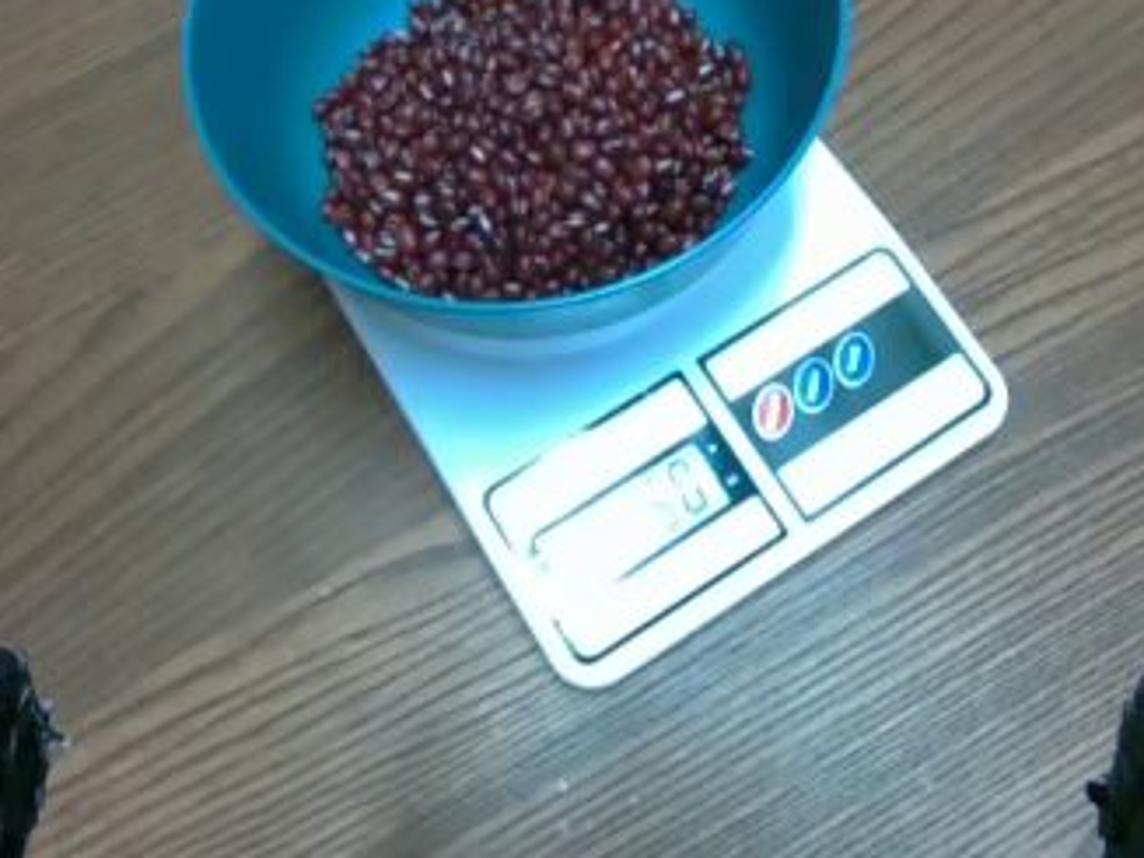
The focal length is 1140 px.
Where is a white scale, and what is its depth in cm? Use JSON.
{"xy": [694, 485], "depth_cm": 32.1}
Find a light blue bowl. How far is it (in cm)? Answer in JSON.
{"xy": [516, 26], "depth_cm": 34.2}
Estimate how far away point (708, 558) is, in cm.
31.5
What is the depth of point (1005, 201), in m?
0.368
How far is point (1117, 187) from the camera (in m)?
0.367
